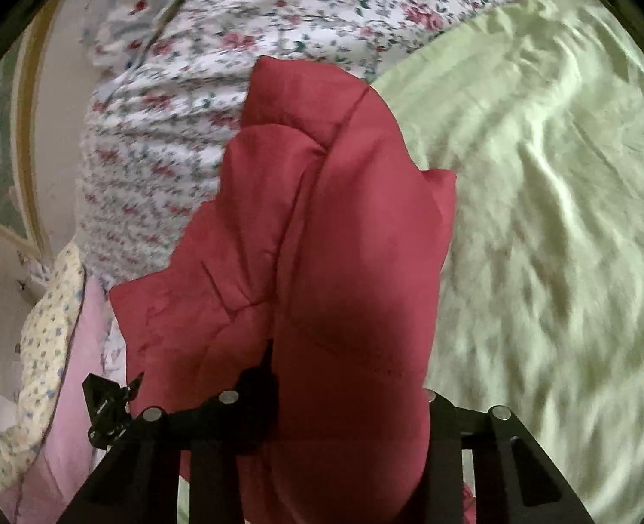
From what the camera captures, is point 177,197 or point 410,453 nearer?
point 410,453

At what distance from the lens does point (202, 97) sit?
27.8 cm

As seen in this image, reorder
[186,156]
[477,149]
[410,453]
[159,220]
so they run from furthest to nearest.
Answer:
[159,220]
[186,156]
[477,149]
[410,453]

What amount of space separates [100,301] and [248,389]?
2.865 ft

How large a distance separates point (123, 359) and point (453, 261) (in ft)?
2.59

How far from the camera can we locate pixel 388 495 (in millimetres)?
45

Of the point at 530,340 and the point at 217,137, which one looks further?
the point at 217,137

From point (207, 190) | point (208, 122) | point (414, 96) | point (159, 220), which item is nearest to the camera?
point (414, 96)

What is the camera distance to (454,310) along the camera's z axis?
14.6 cm

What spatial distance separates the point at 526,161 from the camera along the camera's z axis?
0.13 meters

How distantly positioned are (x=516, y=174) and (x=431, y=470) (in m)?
0.17

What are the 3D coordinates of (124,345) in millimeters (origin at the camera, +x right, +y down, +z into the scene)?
(-557, 225, 563)

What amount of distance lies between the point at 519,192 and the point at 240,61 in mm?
322

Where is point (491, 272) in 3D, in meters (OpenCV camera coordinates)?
(0.100, 0.005, 0.134)

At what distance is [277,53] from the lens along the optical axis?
0.24 m

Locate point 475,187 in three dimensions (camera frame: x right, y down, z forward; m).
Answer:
(0.105, -0.052, 0.155)

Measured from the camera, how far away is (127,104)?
26.0 cm

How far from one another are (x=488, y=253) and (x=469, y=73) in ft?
0.59

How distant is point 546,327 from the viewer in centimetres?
9.7

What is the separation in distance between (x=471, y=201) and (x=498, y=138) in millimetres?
56

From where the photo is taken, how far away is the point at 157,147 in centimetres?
32.6

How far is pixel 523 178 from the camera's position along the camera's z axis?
0.13m

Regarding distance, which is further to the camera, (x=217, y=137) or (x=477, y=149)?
(x=217, y=137)
